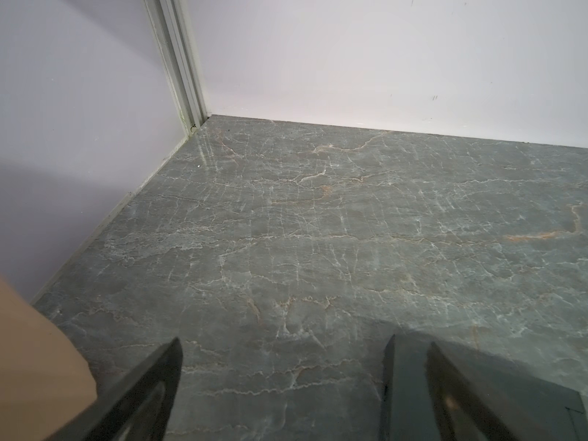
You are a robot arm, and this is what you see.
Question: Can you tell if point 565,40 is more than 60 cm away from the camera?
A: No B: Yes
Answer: A

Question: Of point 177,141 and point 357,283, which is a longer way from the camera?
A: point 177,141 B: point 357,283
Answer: A

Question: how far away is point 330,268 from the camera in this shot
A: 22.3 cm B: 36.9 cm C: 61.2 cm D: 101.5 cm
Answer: A

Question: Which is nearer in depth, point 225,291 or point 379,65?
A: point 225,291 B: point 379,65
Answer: A

